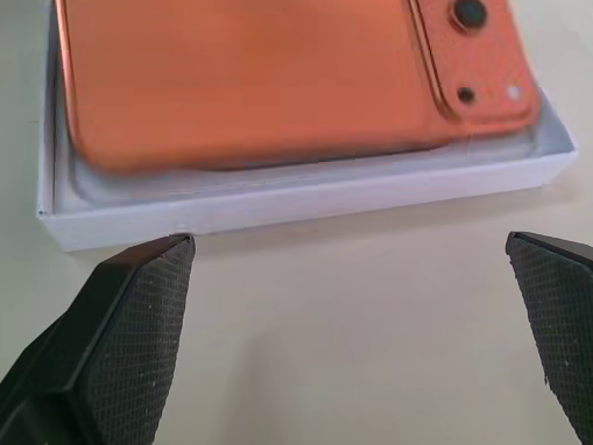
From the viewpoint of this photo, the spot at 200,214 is 146 mm away.
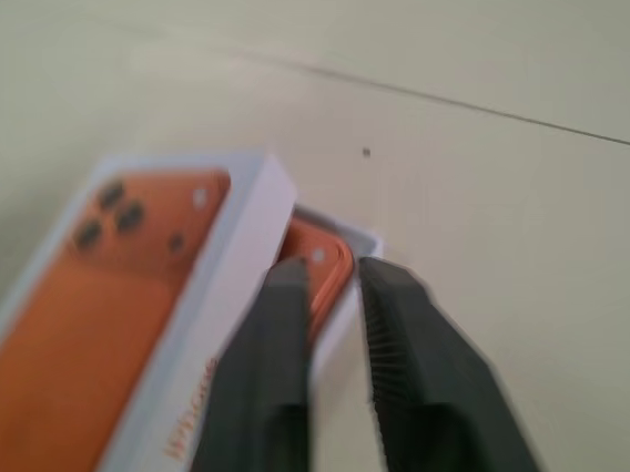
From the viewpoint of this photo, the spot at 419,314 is 73 mm away.
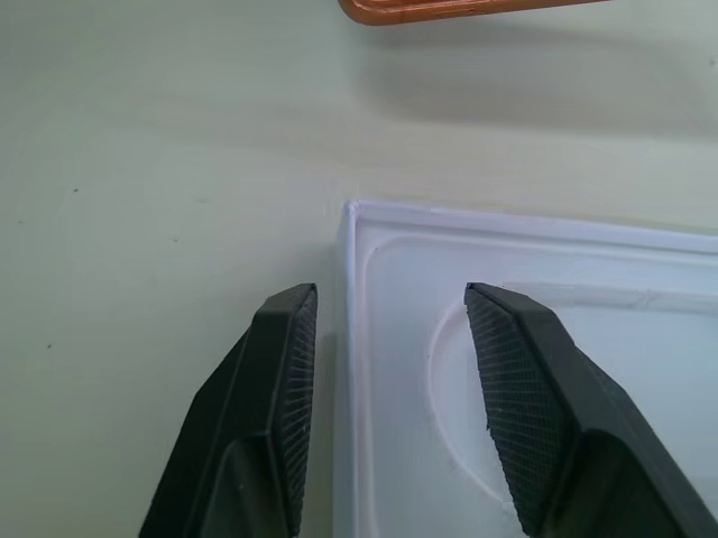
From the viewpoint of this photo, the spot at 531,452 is 68 mm away.
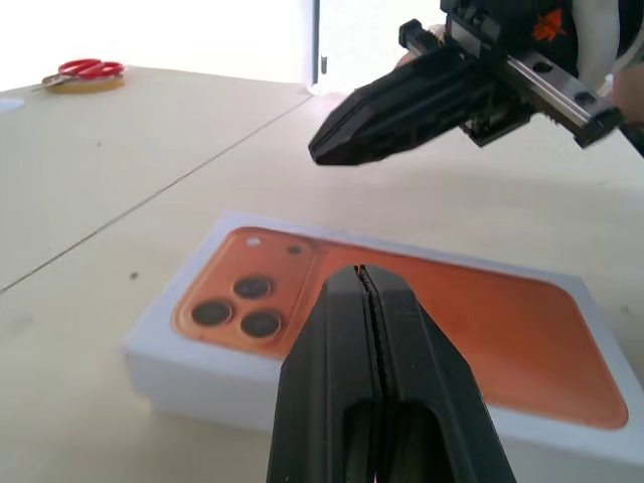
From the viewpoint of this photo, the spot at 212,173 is 353 mm away.
